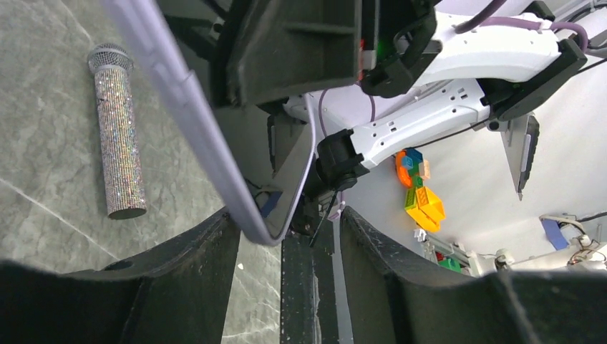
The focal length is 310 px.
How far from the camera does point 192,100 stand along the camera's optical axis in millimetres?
81

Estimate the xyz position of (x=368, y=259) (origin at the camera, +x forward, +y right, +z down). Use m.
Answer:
(0.084, 0.018, 0.023)

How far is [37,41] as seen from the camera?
374 mm

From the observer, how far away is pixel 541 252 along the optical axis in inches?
79.56

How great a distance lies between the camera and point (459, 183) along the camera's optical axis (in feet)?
4.968

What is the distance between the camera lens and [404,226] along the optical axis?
83.5 centimetres

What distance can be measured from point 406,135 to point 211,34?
413 millimetres

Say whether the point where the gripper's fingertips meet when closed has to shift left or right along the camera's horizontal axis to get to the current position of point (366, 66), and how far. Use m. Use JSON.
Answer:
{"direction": "right", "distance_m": 0.038}

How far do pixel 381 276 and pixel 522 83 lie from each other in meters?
0.424

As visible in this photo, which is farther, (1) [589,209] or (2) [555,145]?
(1) [589,209]

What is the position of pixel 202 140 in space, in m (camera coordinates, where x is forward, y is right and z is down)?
(0.089, -0.029, -0.010)

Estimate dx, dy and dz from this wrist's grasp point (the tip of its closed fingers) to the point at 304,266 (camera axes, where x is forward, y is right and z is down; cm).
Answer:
(36.3, 0.9, 13.7)

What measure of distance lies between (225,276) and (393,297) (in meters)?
0.076

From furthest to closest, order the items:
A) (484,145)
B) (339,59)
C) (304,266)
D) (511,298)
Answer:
1. (484,145)
2. (304,266)
3. (339,59)
4. (511,298)

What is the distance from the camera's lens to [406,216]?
87.5 cm

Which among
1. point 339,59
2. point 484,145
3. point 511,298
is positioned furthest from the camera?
point 484,145

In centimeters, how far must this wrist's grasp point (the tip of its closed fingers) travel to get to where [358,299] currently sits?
6.0

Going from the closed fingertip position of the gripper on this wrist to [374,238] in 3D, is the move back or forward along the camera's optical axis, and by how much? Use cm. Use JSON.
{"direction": "back", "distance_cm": 4.9}

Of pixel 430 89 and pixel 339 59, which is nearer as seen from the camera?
pixel 339 59

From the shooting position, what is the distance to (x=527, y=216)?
1.960m

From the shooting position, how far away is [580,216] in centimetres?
202.7

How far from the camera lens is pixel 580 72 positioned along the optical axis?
0.928 metres

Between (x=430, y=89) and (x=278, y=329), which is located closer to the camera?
(x=278, y=329)

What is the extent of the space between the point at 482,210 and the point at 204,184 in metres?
1.847

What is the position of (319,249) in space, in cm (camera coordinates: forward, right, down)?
(55.6, 3.0, 13.6)

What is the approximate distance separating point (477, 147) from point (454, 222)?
832 millimetres

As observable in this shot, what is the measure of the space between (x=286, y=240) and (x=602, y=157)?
1.669 m
